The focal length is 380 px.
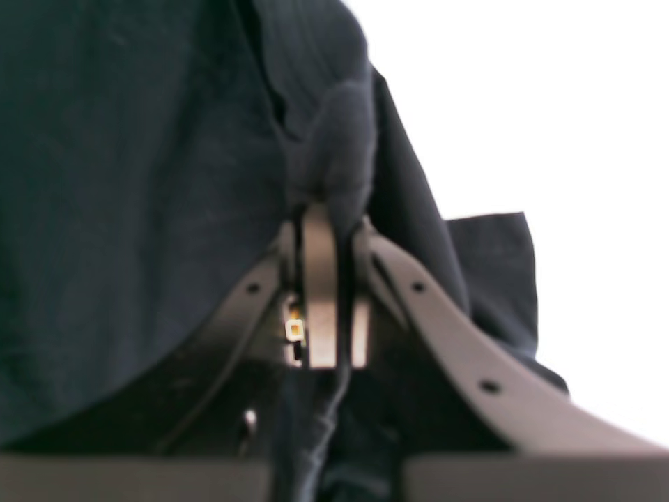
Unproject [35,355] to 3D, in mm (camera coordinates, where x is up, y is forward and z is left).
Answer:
(-46, 169, 133)

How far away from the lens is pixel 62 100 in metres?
0.166

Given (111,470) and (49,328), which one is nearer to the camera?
(111,470)

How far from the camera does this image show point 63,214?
0.169m

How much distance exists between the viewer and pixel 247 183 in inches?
6.32

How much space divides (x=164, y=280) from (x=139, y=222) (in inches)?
1.08

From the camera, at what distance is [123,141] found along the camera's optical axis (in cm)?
16.6

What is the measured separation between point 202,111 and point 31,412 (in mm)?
153

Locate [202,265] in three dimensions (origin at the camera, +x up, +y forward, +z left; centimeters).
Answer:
(-0.6, 16.5, 5.7)

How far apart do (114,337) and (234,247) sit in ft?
0.219

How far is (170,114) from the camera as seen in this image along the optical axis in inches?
6.41

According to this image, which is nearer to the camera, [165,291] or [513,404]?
[513,404]

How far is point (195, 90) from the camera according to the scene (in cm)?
16.3

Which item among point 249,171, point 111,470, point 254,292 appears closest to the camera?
point 111,470

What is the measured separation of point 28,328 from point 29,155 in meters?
0.077

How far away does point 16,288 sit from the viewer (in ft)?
0.557

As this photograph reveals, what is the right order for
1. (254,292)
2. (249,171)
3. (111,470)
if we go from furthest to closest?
(249,171), (254,292), (111,470)

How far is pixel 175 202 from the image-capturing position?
0.166 meters

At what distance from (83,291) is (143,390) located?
14.0 centimetres

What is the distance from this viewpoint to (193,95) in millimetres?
163

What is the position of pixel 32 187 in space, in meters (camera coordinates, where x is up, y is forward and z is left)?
(0.028, 0.169, 0.134)

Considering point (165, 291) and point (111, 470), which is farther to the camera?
point (165, 291)

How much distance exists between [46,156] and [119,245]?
52 mm
